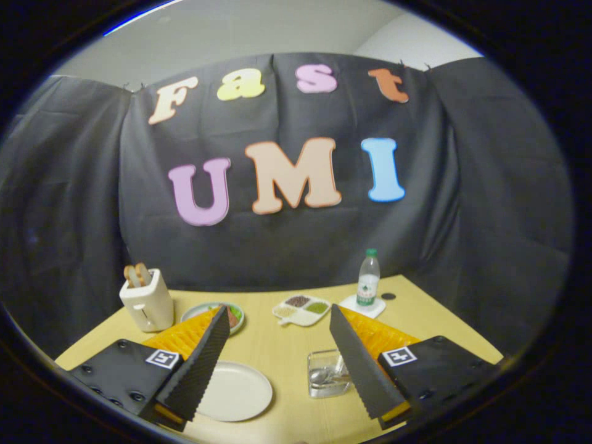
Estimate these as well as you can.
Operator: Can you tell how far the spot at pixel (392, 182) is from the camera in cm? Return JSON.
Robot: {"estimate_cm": 74.5}
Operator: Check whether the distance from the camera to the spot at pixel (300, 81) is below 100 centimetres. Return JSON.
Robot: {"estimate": true}
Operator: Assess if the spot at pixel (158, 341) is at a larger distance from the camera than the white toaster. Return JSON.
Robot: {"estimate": false}
